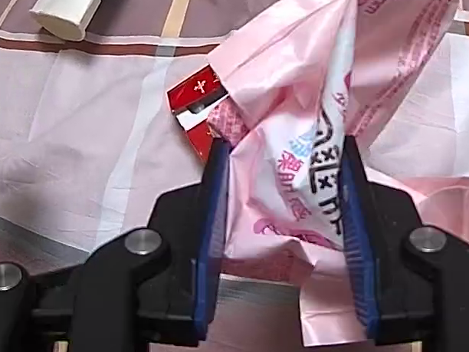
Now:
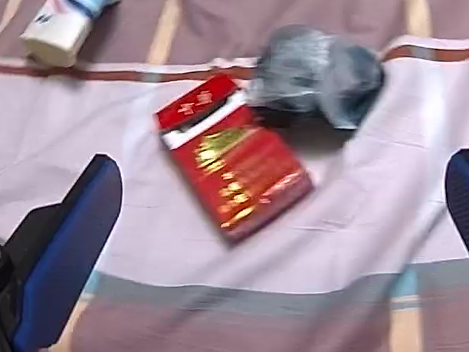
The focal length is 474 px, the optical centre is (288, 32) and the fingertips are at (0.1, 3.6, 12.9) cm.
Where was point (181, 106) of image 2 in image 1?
[196, 83]
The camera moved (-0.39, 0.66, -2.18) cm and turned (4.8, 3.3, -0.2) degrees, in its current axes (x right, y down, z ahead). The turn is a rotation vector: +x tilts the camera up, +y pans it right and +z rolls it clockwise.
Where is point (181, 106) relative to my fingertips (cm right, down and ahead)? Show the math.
Same point in image 1: (196, 83)
Lens distortion: small
Corrected for the turn = (196, 83) rotated by (-4.8, -3.3, 0.2) degrees = (166, 124)
Shift in y = 124 - 106 = 18 px
Pixels from centre = 124 - 32 = 92 px
Depth = (focal length * move down - pixels from centre * move ahead) / shift = (474 * 0.66 - 92 * (-2.18)) / 18 = (312.84 - (-200.56)) / 18 = 513.4 / 18 = 28.5 cm
Right of the camera: about -6.6 cm
Down from the camera: about 4.6 cm
Offset = (right, down, depth) - fingertips = (-6.6, 4.6, 28.5) - (0.1, 3.6, 12.9) = (-6.7, 1.0, 15.6) cm
Between the fingers? no
